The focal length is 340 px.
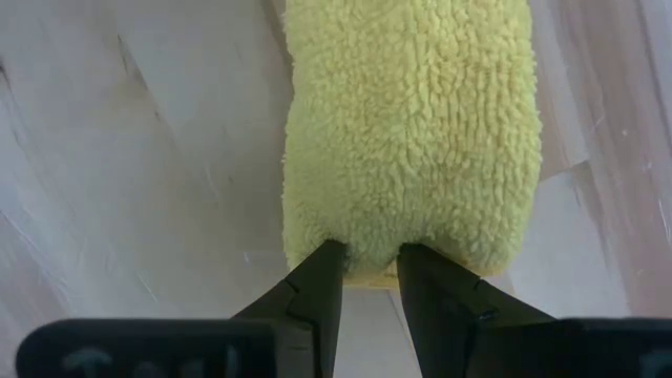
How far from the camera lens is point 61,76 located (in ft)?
0.32

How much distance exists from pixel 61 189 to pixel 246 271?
5.9 centimetres

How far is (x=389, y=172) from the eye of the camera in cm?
9.0

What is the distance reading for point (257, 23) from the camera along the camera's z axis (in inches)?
4.02

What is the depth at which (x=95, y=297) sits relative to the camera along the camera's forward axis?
10.5 cm

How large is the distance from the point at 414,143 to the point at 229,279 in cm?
7.1

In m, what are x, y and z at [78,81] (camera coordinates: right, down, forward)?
(-0.075, -0.031, 0.097)

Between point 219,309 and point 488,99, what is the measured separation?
10.1 cm

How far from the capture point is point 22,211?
3.91 inches

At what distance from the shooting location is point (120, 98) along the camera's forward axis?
0.326 feet

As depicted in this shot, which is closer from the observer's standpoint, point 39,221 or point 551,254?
point 39,221

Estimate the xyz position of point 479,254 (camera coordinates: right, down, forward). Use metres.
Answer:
(0.039, 0.018, 0.094)

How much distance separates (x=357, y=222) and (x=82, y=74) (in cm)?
9.0

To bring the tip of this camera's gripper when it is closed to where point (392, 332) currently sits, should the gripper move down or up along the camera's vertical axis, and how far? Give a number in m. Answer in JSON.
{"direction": "down", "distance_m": 0.031}

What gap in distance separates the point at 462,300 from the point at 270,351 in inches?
1.70

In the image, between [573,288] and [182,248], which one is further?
[573,288]

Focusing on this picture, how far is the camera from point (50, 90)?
97 millimetres

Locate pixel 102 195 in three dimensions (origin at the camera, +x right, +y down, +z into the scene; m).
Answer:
(-0.071, 0.002, 0.102)

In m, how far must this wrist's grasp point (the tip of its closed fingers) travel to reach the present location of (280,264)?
0.03

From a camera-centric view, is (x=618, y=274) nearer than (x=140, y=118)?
No

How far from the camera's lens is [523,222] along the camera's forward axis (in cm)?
9.3

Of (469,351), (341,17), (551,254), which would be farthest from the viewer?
(551,254)

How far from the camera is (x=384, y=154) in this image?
3.55 inches

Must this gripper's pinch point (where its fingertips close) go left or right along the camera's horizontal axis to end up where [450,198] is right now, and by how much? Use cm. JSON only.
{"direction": "right", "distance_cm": 2.0}

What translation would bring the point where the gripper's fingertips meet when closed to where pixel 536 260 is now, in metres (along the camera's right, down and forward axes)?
(0.063, 0.007, 0.016)

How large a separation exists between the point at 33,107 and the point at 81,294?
57 mm

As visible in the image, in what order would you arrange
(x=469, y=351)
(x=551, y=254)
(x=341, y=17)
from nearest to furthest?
(x=469, y=351) < (x=341, y=17) < (x=551, y=254)
